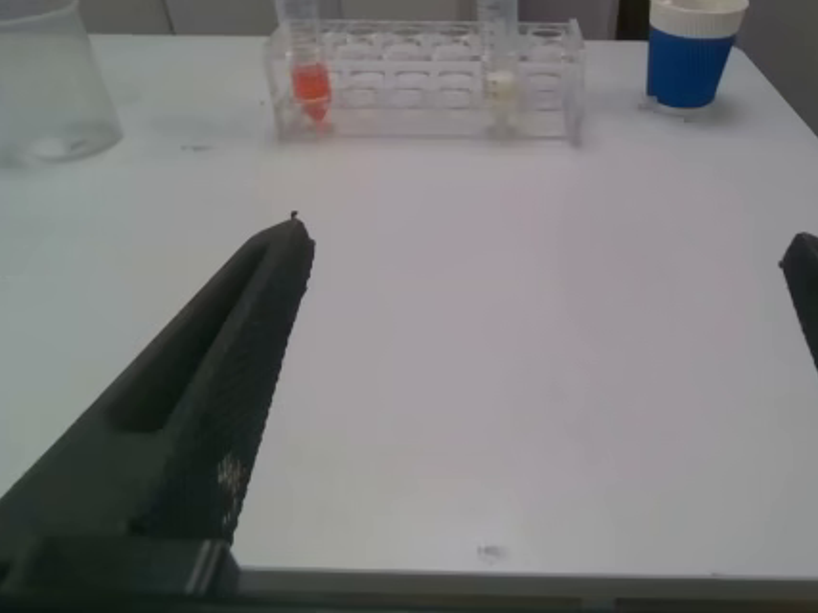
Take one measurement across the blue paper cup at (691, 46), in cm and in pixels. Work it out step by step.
Real span ≈ 6.3 cm
Opposite edges: (650, 45), (730, 48)
Apparent span = √((730 − 650)² + (48 − 45)²) = 80 px
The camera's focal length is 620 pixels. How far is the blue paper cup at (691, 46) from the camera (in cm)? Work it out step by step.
Distance = focal length × real span / apparent span = 620 × 6.3 / 80 = 48.8 cm
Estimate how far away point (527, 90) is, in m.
0.481
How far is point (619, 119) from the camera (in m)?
0.523
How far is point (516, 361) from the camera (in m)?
0.312
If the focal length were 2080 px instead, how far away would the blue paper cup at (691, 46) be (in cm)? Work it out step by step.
Distance = focal length × real span / apparent span = 2080 × 6.3 / 80 = 163.8 cm
